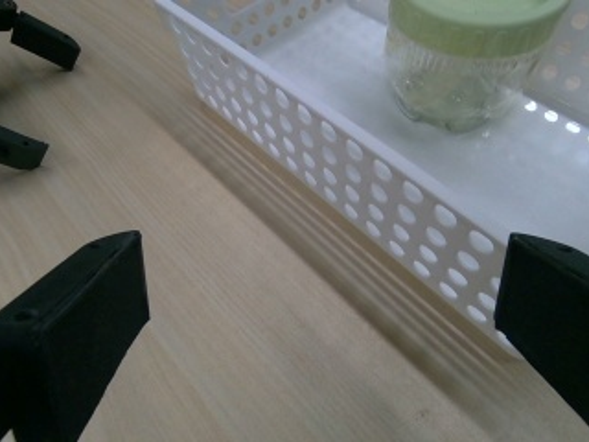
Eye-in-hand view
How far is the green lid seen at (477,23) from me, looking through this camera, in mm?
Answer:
Roughly 170 mm from the viewpoint.
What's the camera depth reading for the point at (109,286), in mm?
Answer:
About 75 mm.
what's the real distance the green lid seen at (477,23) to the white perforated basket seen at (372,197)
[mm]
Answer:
~87 mm
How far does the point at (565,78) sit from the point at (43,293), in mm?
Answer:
My estimate is 277 mm.
